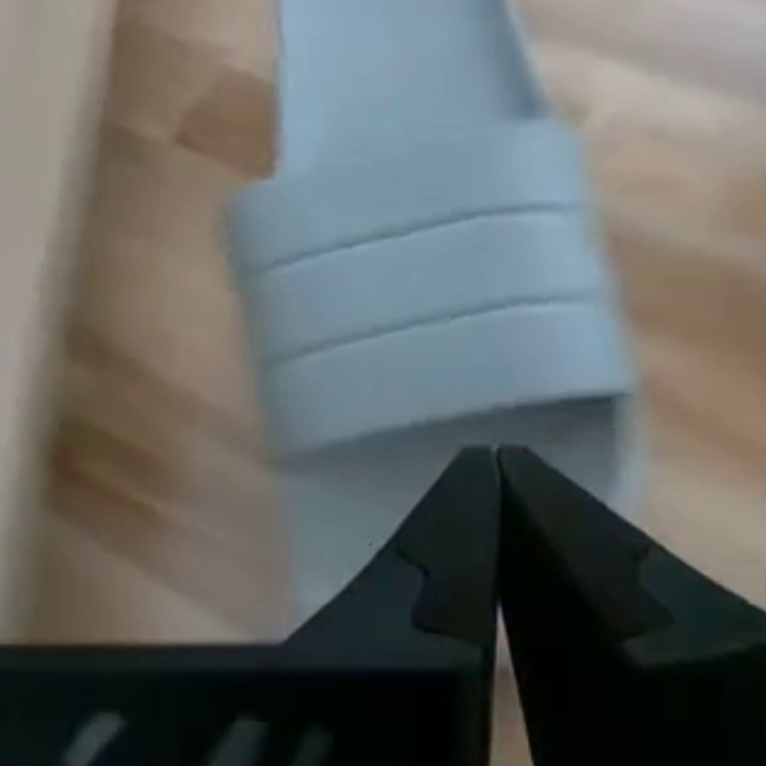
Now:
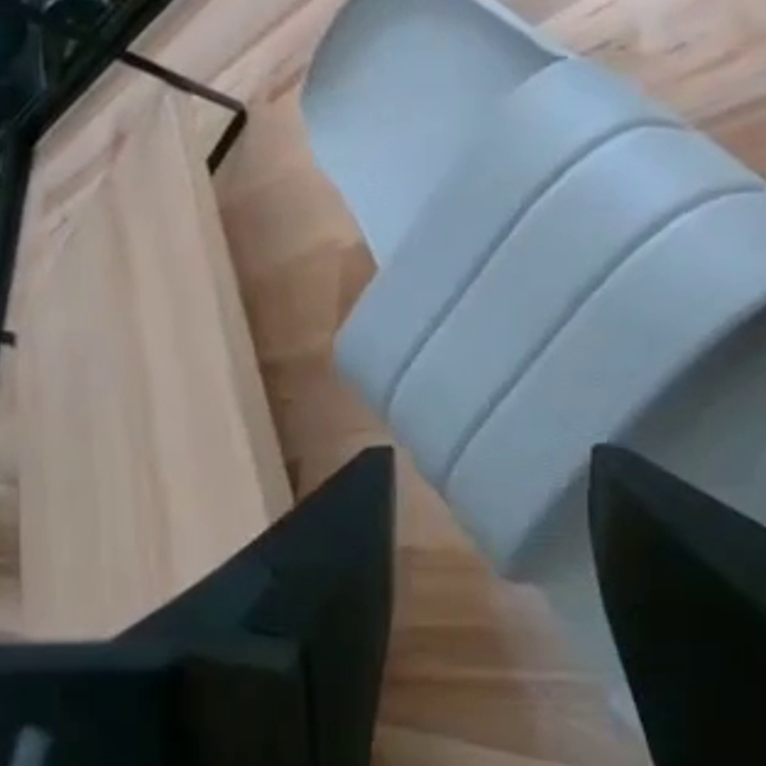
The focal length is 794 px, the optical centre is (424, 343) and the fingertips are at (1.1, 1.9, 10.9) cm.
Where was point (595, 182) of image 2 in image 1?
[530, 237]
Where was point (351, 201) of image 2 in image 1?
[290, 65]
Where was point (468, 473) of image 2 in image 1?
[304, 374]
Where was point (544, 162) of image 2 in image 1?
[499, 196]
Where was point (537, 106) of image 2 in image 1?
[519, 150]
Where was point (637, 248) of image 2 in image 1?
[526, 304]
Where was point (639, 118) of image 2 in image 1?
[587, 208]
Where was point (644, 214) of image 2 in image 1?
[552, 285]
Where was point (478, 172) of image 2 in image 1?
[441, 162]
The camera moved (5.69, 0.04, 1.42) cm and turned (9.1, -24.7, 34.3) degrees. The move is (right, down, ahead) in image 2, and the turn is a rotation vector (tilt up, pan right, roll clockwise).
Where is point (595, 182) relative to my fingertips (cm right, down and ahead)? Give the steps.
Match in image 1: (530, 237)
Lens distortion: small
Without the rotation = (530, 237) rotated by (-9.1, 24.7, -34.3) degrees = (841, 196)
Disparity in x = 841 − 595 = 246 px
Pixels from centre = 841 − 424 = 417 px
Depth = (focal length × move right − pixels from centre × move ahead) ÷ disparity = (794 × 5.69 − 417 × 1.42) ÷ 246 = (4517.86 − 592.14) ÷ 246 = 3925.72 ÷ 246 = 16.0 cm
Right of the camera = (x − centre x) × depth ÷ focal length = (595 − 424) × 16.0 ÷ 794 = 3.4 cm
Down from the camera = (y − centre y) × depth ÷ focal length = (182 − 343) × 16.0 ÷ 794 = -3.2 cm
Offset = (right, down, depth) − fingertips = (3.4, -3.2, 16.0) − (1.1, 1.9, 10.9) = (2.3, -5.1, 5.1) cm
Is that point where the fingertips would close? no
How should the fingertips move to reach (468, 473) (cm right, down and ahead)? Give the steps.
Match in image 1: (304, 374)
Lens distortion: small
Without the rotation = (304, 374) rotated by (-9.1, 24.7, -34.3) degrees = (715, 461)
Disparity in x = 715 − 468 = 247 px
Pixels from centre = 715 − 424 = 291 px
Depth = (focal length × move right − pixels from centre × move ahead) ÷ disparity = (794 × 5.69 − 291 × 1.42) ÷ 247 = (4517.86 − 413.22) ÷ 247 = 4104.64 ÷ 247 = 16.6 cm
Right of the camera = (x − centre x) × depth ÷ focal length = (468 − 424) × 16.6 ÷ 794 = 0.9 cm
Down from the camera = (y − centre y) × depth ÷ focal length = (473 − 343) × 16.6 ÷ 794 = 2.7 cm
Offset = (right, down, depth) − fingertips = (0.9, 2.7, 16.6) − (1.1, 1.9, 10.9) = (-0.2, 0.8, 5.7) cm
Is that point where the fingertips would close? no
